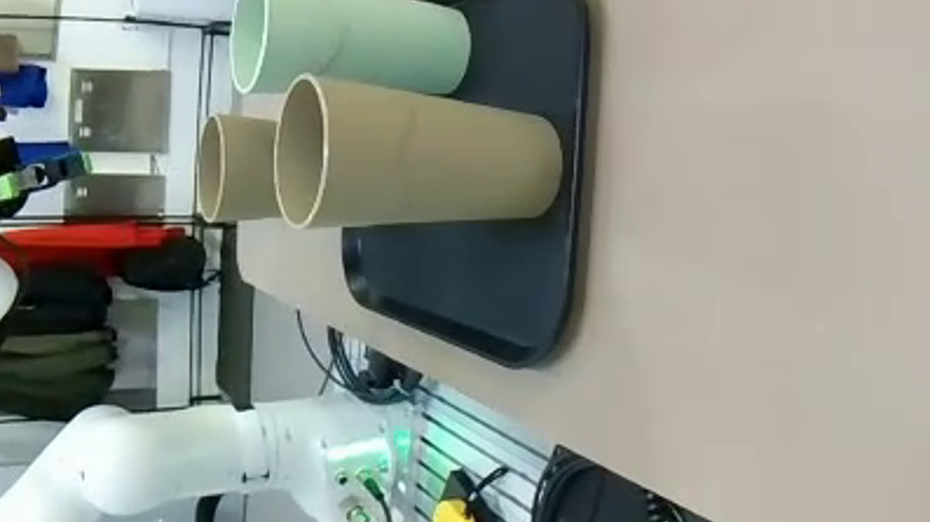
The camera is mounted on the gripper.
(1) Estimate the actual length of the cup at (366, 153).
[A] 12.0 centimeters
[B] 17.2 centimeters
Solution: [B] 17.2 centimeters
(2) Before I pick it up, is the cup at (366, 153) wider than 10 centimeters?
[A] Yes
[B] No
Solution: [B] No
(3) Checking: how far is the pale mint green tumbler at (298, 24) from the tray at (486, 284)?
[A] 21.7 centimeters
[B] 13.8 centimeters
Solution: [A] 21.7 centimeters
